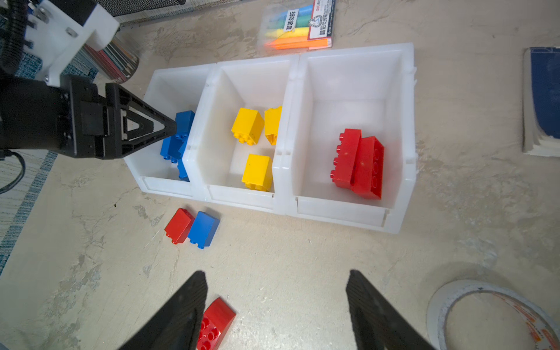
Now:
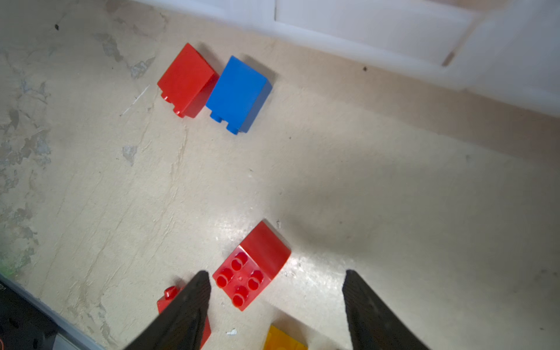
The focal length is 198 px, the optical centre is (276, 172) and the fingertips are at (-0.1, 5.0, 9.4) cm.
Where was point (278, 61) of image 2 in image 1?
[222, 207]
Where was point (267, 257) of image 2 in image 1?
[221, 319]
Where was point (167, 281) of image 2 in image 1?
out of view
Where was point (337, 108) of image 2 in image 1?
[249, 226]
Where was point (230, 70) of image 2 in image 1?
[199, 216]
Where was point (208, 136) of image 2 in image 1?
[190, 252]
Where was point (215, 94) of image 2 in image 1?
[192, 229]
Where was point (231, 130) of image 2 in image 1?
[200, 247]
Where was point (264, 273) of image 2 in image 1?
[219, 329]
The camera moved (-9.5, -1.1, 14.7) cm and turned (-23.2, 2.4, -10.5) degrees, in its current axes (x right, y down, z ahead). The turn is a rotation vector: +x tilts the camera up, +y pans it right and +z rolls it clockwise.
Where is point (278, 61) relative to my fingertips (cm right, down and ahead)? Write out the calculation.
Same point in image 1: (222, 207)
Lens distortion: small
With the camera's turn undone = (222, 207) rotated by (23.2, -2.4, 10.5) degrees = (214, 114)
Parallax in x = 214 − 278 = -64 px
Pixels from centre = 214 − 276 = -62 px
Depth = (focal length × move right − pixels from centre × move ahead) ÷ parallax = (198 × (-9.5) − (-62) × 14.7) ÷ (-64) = (-1881 − (-911.4)) ÷ (-64) = -969.6 ÷ (-64) = 15.2 cm
Right of the camera ≈ 0.2 cm
Down from the camera ≈ -8.0 cm
From the fingertips = (right, down, depth) − fingertips = (0.2, -8.0, 15.2) − (-0.1, 5.0, 9.4) = (0.3, -13.0, 5.8) cm
Between the fingers? no
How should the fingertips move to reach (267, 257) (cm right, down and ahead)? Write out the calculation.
Same point in image 1: (221, 319)
Lens distortion: small
With the camera's turn undone = (221, 319) rotated by (23.2, -2.4, 10.5) degrees = (207, 210)
Parallax in x = 207 − 267 = -60 px
Pixels from centre = 207 − 276 = -69 px
Depth = (focal length × move right − pixels from centre × move ahead) ÷ parallax = (198 × (-9.5) − (-69) × 14.7) ÷ (-60) = (-1881 − (-1014.3)) ÷ (-60) = -866.7 ÷ (-60) = 14.4 cm
Right of the camera ≈ -0.7 cm
Down from the camera ≈ 5.9 cm
From the fingertips = (right, down, depth) − fingertips = (-0.7, 5.9, 14.4) − (-0.1, 5.0, 9.4) = (-0.6, 0.9, 5.0) cm
Between the fingers? no
